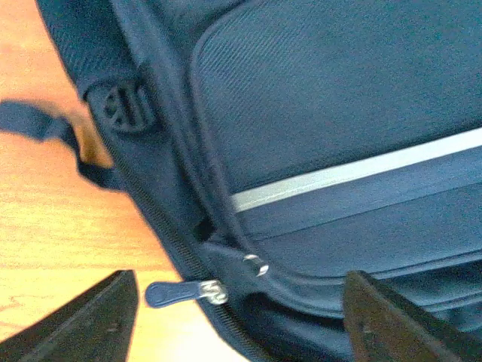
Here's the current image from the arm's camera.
Q1. TCP to the bag at [340, 97], side/vertical/depth components?
A) left by 5.9 centimeters; down by 4.4 centimeters; forward by 10.8 centimeters
B) left by 5.9 centimeters; up by 4.4 centimeters; forward by 10.8 centimeters
C) right by 5.9 centimeters; up by 4.4 centimeters; forward by 10.8 centimeters
D) right by 5.9 centimeters; down by 4.4 centimeters; forward by 10.8 centimeters
A1. C)

